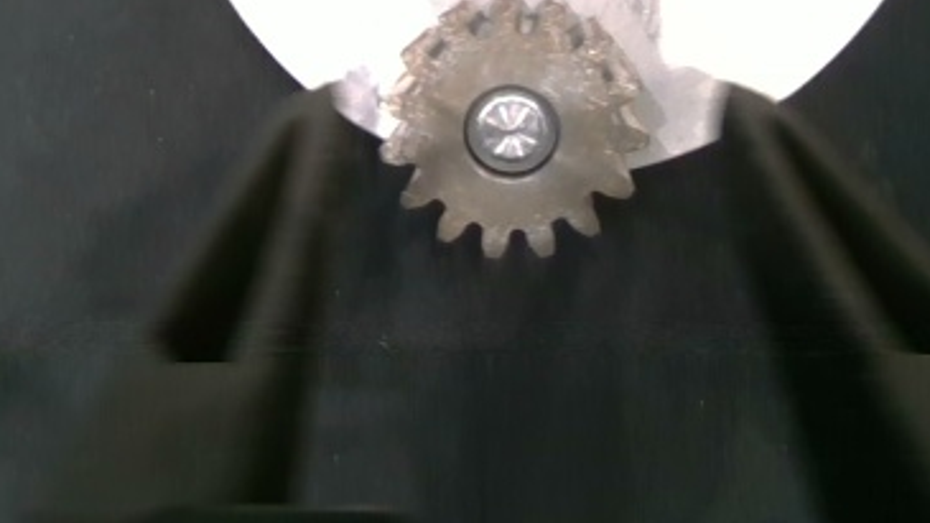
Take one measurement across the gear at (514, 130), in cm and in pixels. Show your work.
Actual span ≈ 3.5 cm
Edge pixels: (482, 229), (557, 1)
Span in the image = √((557 − 482)² + (229 − 1)²) = 240 px
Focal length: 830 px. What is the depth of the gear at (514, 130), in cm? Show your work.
Distance = focal length × actual span ÷ span in the image = 830 × 3.5 ÷ 240 = 12.1 cm
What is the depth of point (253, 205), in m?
0.098
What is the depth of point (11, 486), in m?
0.202
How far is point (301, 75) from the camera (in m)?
0.156
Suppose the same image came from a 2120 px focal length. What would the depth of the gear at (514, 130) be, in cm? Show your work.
Distance = focal length × actual span ÷ span in the image = 2120 × 3.5 ÷ 240 = 30.9 cm
